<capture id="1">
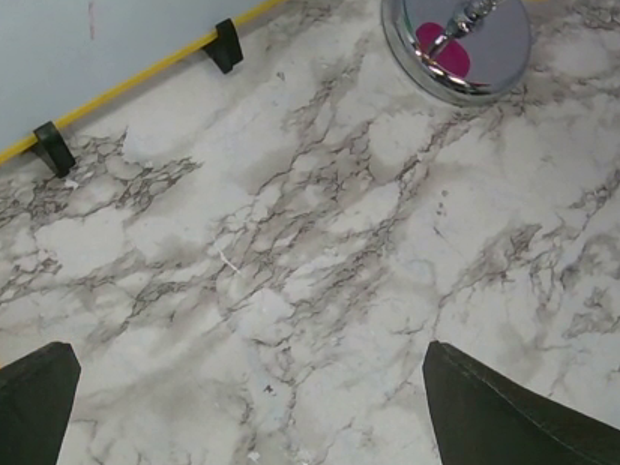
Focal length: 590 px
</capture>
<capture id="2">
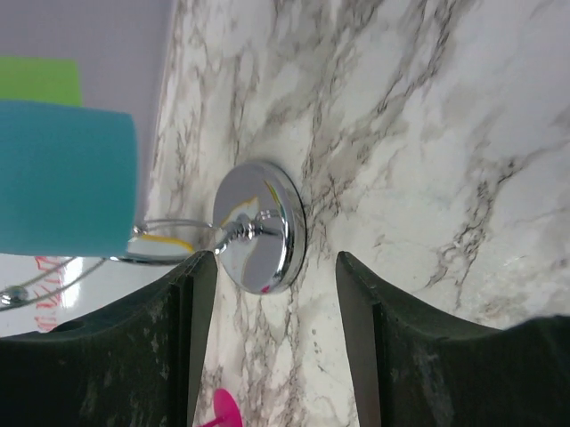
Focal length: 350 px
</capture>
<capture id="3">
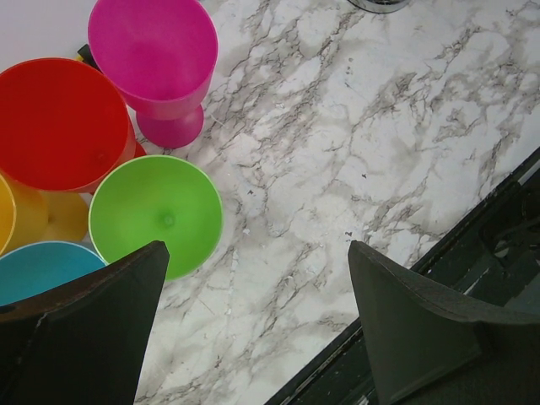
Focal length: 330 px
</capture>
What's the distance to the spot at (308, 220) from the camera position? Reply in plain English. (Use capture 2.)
Depth: 336 millimetres.

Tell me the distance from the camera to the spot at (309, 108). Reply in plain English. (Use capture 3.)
It's roughly 422 millimetres from the lens.

